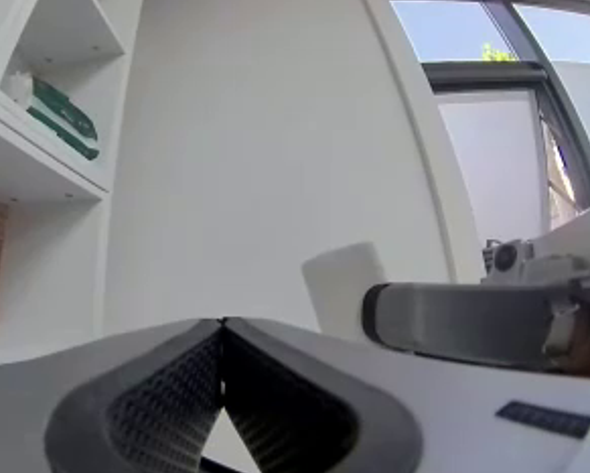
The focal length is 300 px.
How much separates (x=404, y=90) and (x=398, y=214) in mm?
419

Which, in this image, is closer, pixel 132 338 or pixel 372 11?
pixel 132 338

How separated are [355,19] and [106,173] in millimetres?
1085

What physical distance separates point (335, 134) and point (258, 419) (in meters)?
0.892

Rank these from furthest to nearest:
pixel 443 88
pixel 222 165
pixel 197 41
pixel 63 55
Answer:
1. pixel 443 88
2. pixel 197 41
3. pixel 222 165
4. pixel 63 55

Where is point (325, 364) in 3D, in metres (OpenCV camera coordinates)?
(0.009, 0.034, 0.083)

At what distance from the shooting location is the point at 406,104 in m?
0.938

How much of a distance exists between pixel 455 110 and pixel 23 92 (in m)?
1.730

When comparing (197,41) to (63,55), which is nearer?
(63,55)

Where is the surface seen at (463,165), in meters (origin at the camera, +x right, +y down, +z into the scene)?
(0.815, -0.303, 1.413)

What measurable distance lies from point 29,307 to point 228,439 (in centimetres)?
50.0

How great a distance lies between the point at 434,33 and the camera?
1482 mm

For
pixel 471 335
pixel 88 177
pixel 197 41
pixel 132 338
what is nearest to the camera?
pixel 132 338

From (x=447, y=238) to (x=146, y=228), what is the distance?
83.6 centimetres

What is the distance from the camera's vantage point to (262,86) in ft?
3.030

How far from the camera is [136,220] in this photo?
2.671 feet

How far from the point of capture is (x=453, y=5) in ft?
5.085

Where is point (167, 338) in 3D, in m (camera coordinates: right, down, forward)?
(-0.038, 0.033, 0.091)

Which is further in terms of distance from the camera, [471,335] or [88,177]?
[88,177]

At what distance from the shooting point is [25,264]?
434 millimetres

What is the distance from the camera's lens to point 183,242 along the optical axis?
2.661ft

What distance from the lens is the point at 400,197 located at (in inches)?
34.53

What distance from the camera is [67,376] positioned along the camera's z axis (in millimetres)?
61
